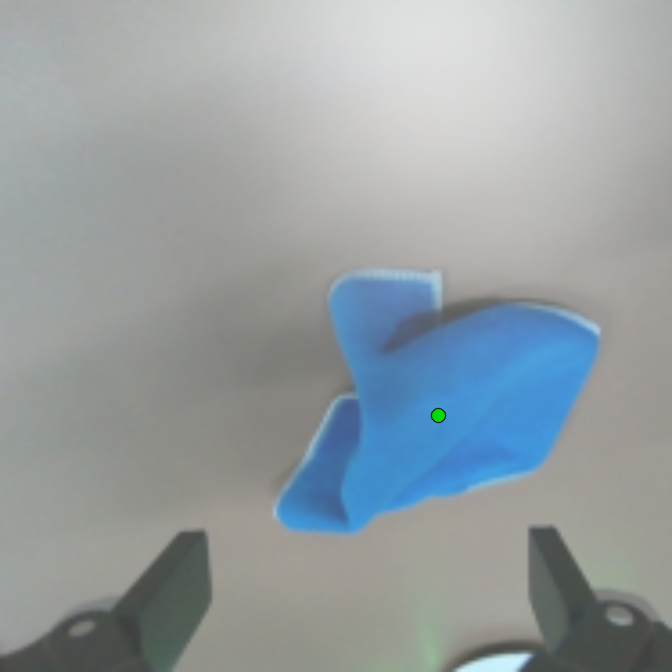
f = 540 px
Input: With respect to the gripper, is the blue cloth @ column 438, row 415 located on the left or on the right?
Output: right
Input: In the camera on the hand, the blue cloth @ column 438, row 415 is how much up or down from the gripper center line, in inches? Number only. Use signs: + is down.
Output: -0.1
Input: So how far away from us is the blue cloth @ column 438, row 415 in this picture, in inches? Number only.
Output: 11.6
